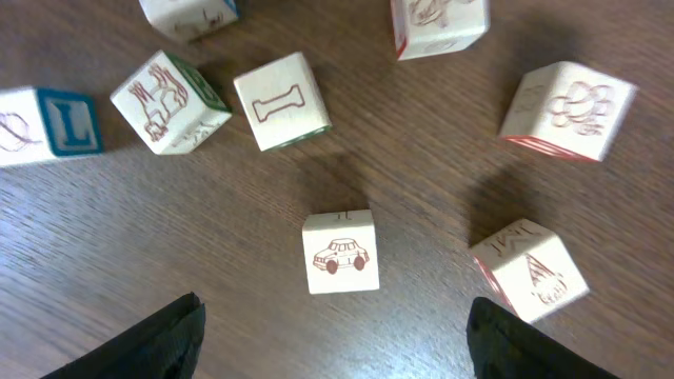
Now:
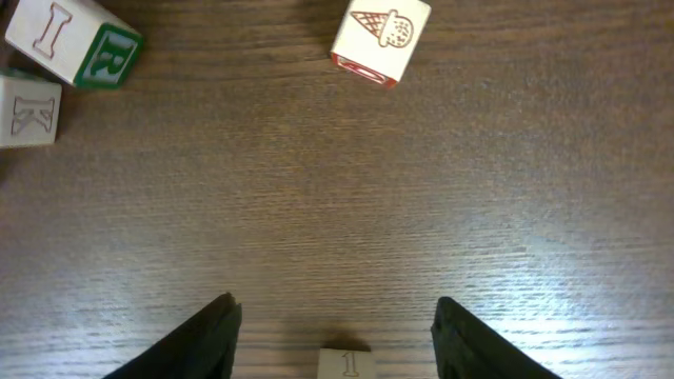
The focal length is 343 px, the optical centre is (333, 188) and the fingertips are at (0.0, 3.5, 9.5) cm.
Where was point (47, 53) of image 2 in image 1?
[260, 116]
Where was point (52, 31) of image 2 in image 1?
[279, 103]
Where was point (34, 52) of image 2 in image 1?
[249, 106]
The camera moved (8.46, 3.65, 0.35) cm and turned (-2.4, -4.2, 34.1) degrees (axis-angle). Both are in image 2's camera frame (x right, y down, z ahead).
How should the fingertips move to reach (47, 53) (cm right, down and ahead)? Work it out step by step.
In image 1: (260, 116)
Lens distortion: small
Corrected for the turn = (260, 116) rotated by (2.4, 4.2, -34.1) degrees = (253, 149)
Disparity in x = 253 - 47 = 206 px
Pixels from centre = 253 - 333 = -80 px
Depth = (focal length * move right - pixels from centre * move ahead) / disparity = (343 * 8.46 - (-80) * 0.35) / 206 = (2901.78 - (-28)) / 206 = 2929.78 / 206 = 14.2 cm
Right of the camera: about -12.0 cm
Down from the camera: about -5.7 cm
Offset = (right, down, depth) - fingertips = (-12.0, -5.7, 14.2) - (0.0, 3.5, 9.5) = (-12.0, -9.2, 4.7) cm
Between the fingers? no
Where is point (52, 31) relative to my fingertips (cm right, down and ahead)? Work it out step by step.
In image 1: (279, 103)
Lens distortion: small
Corrected for the turn = (279, 103) rotated by (2.4, 4.2, -34.1) degrees = (261, 127)
Disparity in x = 261 - 52 = 209 px
Pixels from centre = 261 - 333 = -72 px
Depth = (focal length * move right - pixels from centre * move ahead) / disparity = (343 * 8.46 - (-72) * 0.35) / 209 = (2901.78 - (-25.2)) / 209 = 2926.98 / 209 = 14.0 cm
Right of the camera: about -11.7 cm
Down from the camera: about -6.5 cm
Offset = (right, down, depth) - fingertips = (-11.7, -6.5, 14.0) - (0.0, 3.5, 9.5) = (-11.7, -10.0, 4.5) cm
Between the fingers? no
